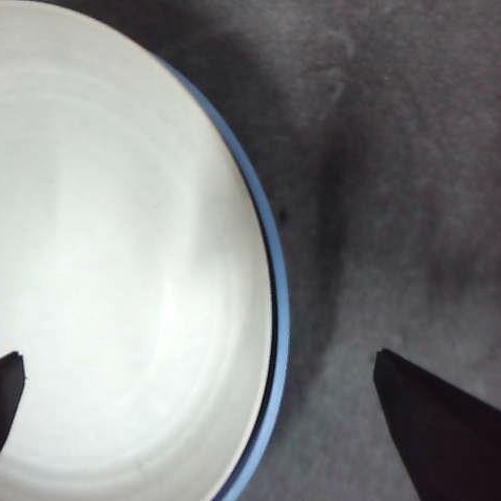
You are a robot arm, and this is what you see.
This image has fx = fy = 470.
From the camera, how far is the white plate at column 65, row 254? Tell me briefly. Depth: 19.6 cm.
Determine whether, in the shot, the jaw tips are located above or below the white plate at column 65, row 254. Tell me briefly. The jaw tips appear below the white plate at column 65, row 254 in the shot.
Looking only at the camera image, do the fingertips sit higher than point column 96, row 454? Yes.
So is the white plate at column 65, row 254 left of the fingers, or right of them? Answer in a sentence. Pretty sure it's left.
